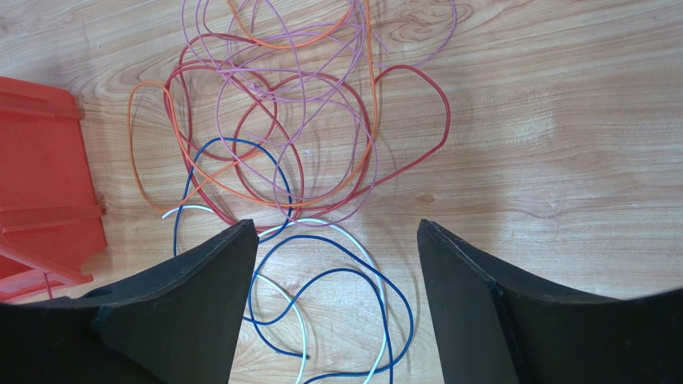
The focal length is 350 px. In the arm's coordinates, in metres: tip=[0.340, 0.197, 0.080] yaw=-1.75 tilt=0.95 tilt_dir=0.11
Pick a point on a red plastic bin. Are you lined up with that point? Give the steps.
Red plastic bin: at (50, 211)
Going straight down, the gripper lands at: (376, 219)
Error right in the image ≈ -0.238 m
Error up in the image ≈ 0.005 m
Image right, in the arm's axes = (cos(yaw), sin(yaw)) = (cos(-1.75), sin(-1.75)) = (-0.178, -0.984)
Image up, in the arm's axes = (-sin(yaw), cos(yaw)) = (0.984, -0.178)
Move = error right × image right + error up × image up = -0.238 × (-0.178, -0.984) + 0.005 × (0.984, -0.178) = (0.047, 0.233) m
Target = tip + move = (0.340, 0.197) + (0.047, 0.233) = (0.387, 0.430) m
Length of the move = √(0.047² + 0.233²) = 0.238 m
Lined up (within 0.02 m)? 0.238 ≥ 0.02, so no
